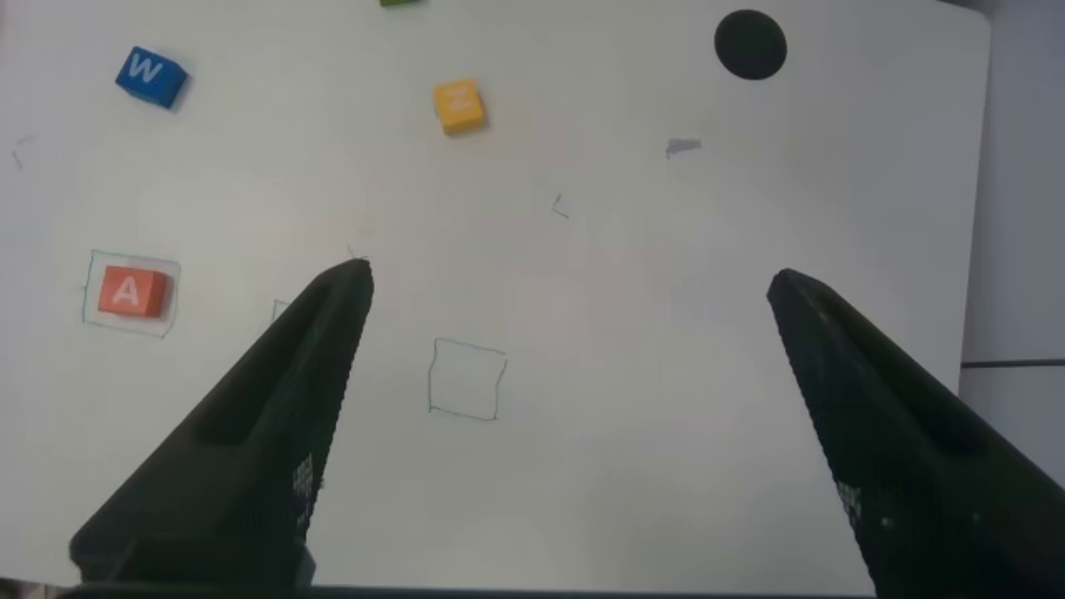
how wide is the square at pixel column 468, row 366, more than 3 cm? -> yep
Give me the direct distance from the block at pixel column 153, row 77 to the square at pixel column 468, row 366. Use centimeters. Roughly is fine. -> ~28 cm
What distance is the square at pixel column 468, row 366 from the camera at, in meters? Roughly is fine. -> ~0.37 m
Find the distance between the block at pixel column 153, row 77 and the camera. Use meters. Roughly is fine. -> ~0.36 m
